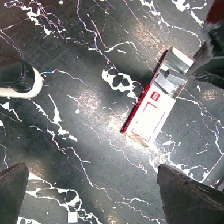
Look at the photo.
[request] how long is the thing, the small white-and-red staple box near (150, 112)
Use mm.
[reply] 120
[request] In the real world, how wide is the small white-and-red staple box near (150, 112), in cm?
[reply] 4
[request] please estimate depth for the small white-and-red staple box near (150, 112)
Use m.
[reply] 0.28
